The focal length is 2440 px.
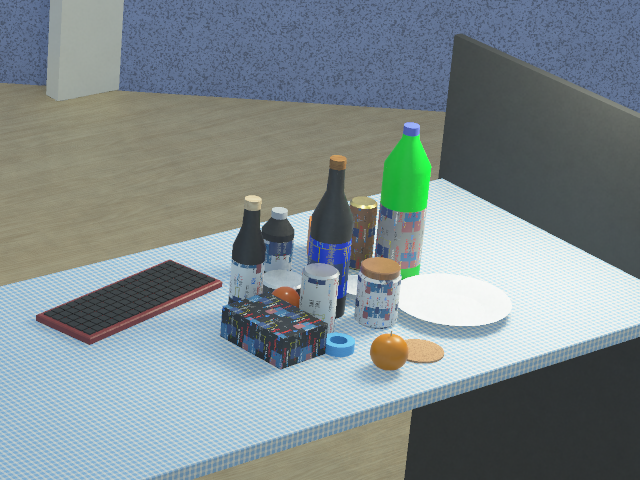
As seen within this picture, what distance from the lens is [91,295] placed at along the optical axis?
439.4cm

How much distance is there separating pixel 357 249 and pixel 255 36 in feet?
10.22

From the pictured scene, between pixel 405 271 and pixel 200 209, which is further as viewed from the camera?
pixel 200 209

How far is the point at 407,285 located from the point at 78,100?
321.6cm

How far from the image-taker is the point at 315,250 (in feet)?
14.37

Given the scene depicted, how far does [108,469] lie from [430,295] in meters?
0.92

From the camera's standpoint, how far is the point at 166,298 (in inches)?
173.65

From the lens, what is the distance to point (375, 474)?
5.57 meters

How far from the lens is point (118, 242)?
6630 mm

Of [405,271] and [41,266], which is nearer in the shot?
[405,271]

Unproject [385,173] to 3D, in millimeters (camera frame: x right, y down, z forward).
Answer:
(121, -123, 4513)

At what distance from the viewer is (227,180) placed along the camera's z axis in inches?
279.47

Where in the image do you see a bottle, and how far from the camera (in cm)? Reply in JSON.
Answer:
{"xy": [333, 229], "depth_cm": 435.3}

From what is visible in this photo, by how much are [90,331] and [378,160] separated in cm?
316.2

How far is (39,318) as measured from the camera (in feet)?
14.13

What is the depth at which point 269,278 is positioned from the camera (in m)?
4.48

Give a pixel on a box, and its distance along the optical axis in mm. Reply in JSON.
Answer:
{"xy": [274, 330], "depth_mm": 4228}

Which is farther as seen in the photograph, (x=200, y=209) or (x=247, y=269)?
(x=200, y=209)

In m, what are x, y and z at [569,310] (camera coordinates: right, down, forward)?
(0.466, 0.132, 4.551)
